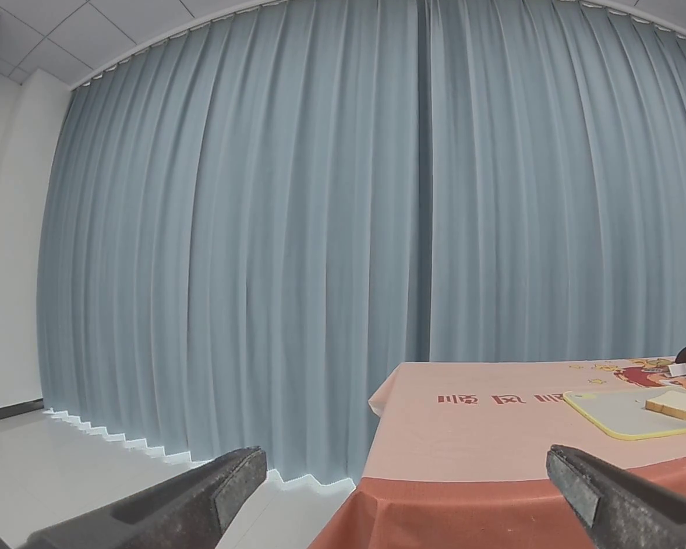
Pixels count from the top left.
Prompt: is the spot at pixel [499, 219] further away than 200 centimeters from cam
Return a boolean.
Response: False

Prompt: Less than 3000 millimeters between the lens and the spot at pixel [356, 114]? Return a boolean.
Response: True

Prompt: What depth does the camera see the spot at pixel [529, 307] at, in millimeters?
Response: The depth is 1131 millimeters.

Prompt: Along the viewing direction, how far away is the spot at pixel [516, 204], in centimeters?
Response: It's roughly 119 centimeters from the lens.

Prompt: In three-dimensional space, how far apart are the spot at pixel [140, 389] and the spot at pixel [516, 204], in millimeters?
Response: Roughly 2246 millimeters in a straight line.

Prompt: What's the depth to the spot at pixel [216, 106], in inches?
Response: 65 inches, roughly.

